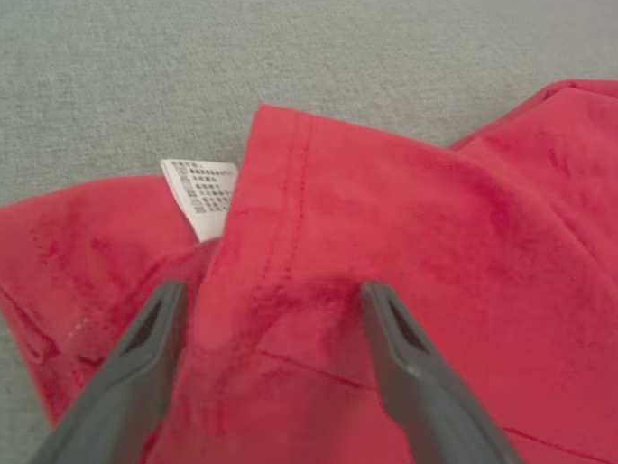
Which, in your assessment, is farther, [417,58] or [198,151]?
[417,58]

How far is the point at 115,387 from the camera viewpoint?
0.07m

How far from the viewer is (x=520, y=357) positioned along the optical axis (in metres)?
0.14

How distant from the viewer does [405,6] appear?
11.08 inches

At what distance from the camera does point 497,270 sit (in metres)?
0.15

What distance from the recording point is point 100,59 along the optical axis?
0.17 m

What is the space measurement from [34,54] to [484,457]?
0.19 metres

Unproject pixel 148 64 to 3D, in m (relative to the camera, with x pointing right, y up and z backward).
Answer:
(-0.065, 0.068, -0.178)

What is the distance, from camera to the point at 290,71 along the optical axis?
207 mm

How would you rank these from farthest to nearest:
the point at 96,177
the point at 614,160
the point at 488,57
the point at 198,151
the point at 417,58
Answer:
the point at 488,57, the point at 417,58, the point at 614,160, the point at 198,151, the point at 96,177

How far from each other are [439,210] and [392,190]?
0.02m

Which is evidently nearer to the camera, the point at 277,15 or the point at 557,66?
the point at 277,15

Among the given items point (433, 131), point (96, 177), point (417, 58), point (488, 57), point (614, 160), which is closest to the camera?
point (96, 177)

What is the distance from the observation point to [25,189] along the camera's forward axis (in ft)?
0.42

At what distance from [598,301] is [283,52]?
0.16 meters

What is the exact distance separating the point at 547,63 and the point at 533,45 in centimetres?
1.9

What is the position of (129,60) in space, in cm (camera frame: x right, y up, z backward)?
(-7.2, 6.9, -17.5)

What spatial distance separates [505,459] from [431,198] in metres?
0.10

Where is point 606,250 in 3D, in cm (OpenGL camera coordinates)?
(10.8, -0.7, -16.9)

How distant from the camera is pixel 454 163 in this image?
15.8 cm

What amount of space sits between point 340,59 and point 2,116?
153 millimetres

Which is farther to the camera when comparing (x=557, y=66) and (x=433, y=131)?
(x=557, y=66)

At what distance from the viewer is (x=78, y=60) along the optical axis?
0.546 ft
